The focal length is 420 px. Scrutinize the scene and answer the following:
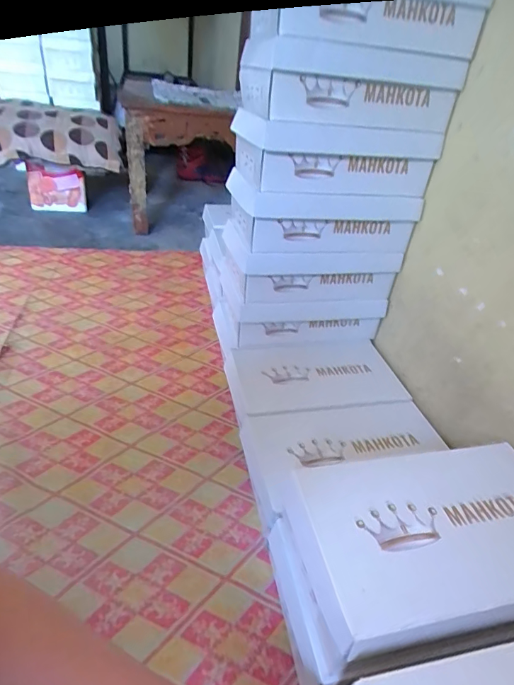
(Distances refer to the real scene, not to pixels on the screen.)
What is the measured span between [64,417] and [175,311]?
1.303ft

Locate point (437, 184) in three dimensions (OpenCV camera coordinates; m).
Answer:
(0.286, -0.251, 0.672)

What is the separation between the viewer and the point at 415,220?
71.4 centimetres

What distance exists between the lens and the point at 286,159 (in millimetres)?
614

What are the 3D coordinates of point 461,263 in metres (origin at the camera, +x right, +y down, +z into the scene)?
(0.304, -0.117, 0.631)

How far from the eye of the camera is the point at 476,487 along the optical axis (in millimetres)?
456

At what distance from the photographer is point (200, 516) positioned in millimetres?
605

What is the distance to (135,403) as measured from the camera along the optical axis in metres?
0.763

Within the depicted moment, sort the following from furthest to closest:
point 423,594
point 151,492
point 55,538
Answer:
point 151,492 > point 55,538 > point 423,594

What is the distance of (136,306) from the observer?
1023mm

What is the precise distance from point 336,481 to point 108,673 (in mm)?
260

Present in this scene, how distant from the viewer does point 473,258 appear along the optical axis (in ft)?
1.996

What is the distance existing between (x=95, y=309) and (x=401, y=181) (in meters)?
0.707

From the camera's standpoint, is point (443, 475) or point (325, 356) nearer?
point (443, 475)

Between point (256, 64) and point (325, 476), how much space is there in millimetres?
577

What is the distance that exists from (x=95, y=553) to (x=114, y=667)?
0.283m

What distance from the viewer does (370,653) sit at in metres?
0.351

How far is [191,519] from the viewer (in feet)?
1.968

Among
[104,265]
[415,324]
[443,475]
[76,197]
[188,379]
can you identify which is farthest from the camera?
[76,197]

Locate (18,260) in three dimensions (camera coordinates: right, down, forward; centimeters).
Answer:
(-61.5, -21.2, 109.1)

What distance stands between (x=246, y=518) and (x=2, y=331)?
628 mm

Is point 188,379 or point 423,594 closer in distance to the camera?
point 423,594

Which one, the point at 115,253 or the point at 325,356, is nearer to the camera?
the point at 325,356
